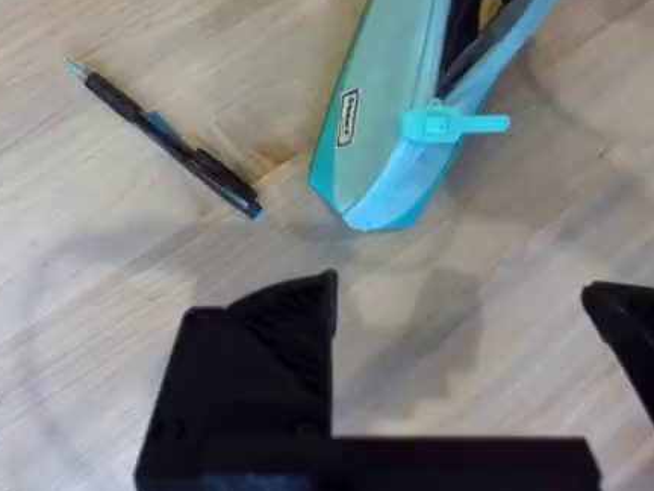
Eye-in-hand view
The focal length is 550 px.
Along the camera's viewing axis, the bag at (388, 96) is 29.0 centimeters out.
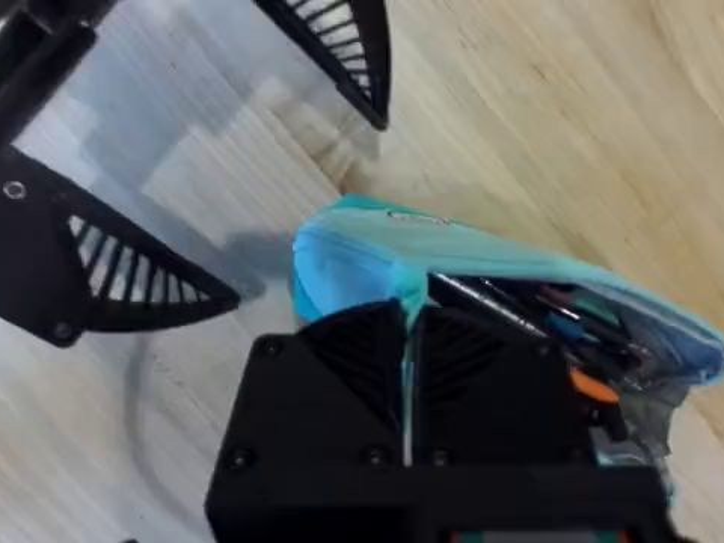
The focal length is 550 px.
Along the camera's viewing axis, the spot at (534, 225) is 34.0 centimeters out.
